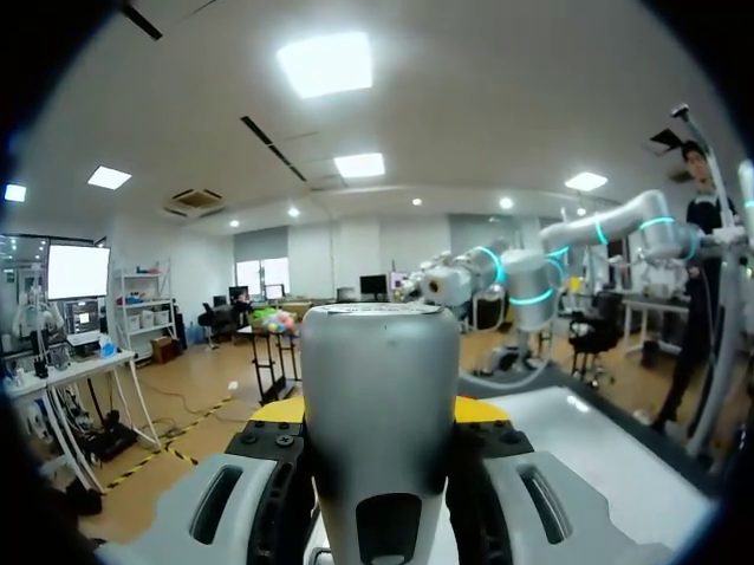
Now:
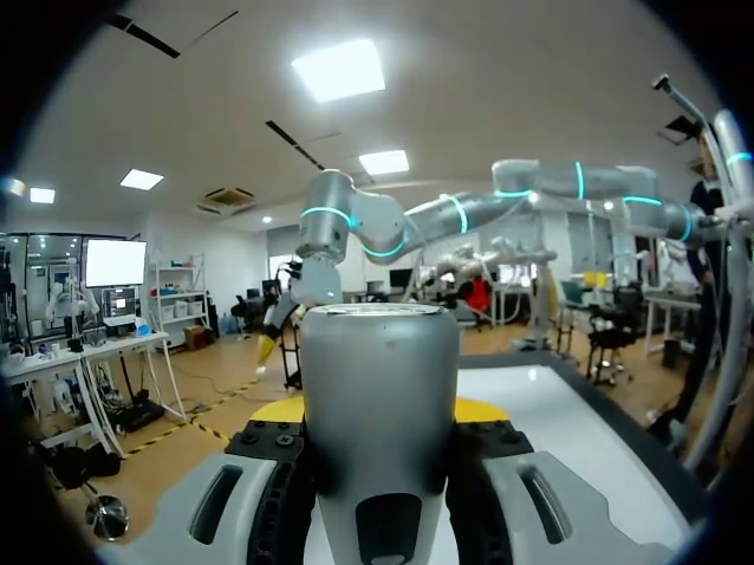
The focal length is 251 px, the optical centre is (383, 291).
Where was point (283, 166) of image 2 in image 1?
[254, 166]
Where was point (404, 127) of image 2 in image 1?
[385, 129]
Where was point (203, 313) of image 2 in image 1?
[170, 323]
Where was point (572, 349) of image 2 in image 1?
[552, 354]
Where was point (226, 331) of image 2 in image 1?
[193, 341]
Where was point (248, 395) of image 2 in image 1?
[222, 415]
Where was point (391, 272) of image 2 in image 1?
[362, 278]
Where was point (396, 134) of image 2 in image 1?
[375, 136]
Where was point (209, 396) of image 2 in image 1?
[182, 417]
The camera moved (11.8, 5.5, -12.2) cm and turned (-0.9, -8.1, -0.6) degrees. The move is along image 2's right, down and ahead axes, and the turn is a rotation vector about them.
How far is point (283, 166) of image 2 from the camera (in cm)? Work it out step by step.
In image 1: (254, 166)
Lens distortion: too large to triangulate
Depth by eye ≈ 284.5 cm
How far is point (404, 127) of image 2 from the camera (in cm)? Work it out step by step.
In image 1: (385, 129)
Lens distortion: too large to triangulate
Depth by eye ≈ 226.1 cm
